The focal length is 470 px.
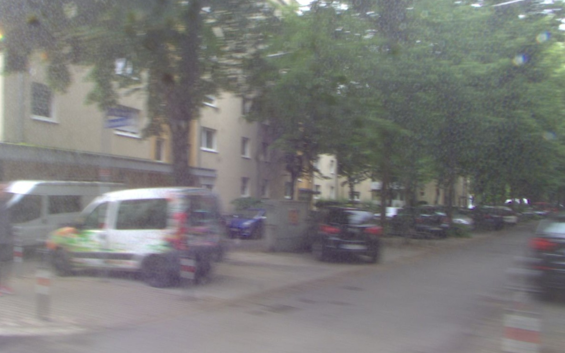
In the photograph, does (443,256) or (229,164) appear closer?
(443,256)

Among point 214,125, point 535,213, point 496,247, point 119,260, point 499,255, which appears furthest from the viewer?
point 535,213

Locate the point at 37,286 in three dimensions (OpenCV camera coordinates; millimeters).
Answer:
(-4268, 1845, 7652)

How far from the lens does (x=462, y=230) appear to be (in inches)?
926

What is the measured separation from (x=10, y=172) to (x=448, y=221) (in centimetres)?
1985

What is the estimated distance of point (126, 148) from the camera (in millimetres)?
22018

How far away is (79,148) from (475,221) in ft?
75.0

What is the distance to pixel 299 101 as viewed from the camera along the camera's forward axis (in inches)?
651

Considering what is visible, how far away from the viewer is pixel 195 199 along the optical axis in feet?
28.1

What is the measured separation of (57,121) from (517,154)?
27.6 m

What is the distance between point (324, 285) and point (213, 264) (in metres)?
2.23

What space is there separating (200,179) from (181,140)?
16.2m

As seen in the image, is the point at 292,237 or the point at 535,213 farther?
the point at 535,213

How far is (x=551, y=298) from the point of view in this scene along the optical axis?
8926mm

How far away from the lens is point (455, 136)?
24029mm

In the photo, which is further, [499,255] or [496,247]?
[496,247]

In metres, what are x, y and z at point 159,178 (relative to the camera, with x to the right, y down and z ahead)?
(-6.58, 0.07, 24.32)

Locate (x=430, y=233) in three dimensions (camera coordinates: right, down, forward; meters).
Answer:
(6.62, 2.52, 22.17)

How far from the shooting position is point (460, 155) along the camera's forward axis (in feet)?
97.0

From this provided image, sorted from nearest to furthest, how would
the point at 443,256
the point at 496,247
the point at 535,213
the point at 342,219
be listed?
the point at 342,219 → the point at 443,256 → the point at 496,247 → the point at 535,213

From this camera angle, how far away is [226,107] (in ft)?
102

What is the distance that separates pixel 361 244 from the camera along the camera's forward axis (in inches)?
489

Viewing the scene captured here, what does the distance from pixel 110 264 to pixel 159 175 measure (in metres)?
16.1
